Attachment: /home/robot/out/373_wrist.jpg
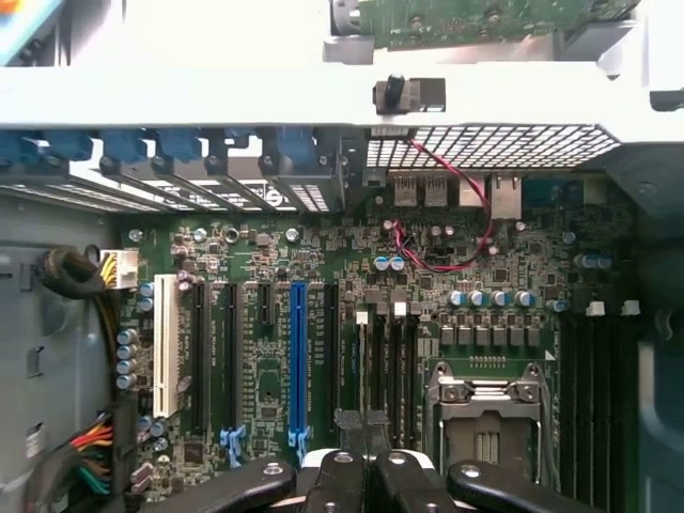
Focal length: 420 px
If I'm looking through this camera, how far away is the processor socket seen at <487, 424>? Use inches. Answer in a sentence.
It's about 10.0in away.
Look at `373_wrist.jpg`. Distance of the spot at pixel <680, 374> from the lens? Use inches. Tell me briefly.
About 9.0in from the camera.
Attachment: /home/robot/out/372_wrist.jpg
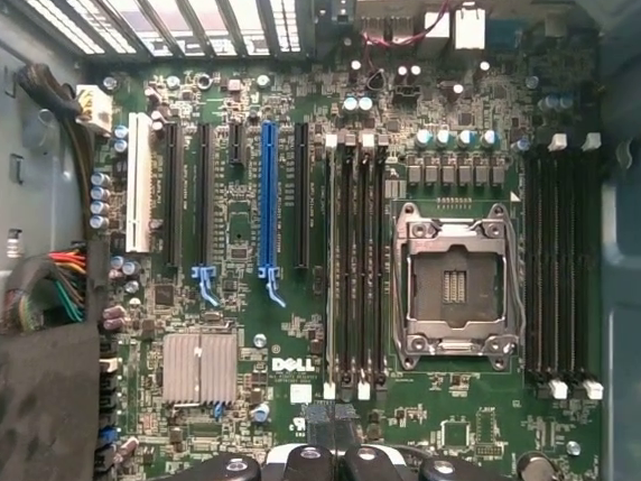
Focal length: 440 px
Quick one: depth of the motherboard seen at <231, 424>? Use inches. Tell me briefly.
10.8in or so.
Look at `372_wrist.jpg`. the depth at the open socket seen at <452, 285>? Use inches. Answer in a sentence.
It's roughly 10.9in from the lens.
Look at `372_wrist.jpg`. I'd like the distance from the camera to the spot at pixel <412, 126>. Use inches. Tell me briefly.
Somewhere near 11.1in.
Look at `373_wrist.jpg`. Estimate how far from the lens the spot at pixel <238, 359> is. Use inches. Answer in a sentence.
I'd say 10.2in.
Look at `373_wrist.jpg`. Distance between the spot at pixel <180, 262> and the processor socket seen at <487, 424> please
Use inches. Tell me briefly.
Estimated: 8.5in.
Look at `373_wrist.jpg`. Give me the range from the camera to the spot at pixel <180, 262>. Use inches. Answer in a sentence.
Its depth is about 10.5in.
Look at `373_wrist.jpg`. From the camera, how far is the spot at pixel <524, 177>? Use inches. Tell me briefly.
Close to 9.3in.
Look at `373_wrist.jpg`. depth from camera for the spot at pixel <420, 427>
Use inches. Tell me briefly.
About 10.2in.
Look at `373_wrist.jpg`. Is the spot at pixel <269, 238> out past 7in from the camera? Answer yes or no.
yes
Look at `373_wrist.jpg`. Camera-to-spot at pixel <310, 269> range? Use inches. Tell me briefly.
Roughly 10.4in.
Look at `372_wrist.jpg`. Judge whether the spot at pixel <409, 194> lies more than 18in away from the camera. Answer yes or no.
no
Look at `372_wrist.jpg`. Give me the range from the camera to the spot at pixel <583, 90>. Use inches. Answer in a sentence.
The depth is 11.2in.
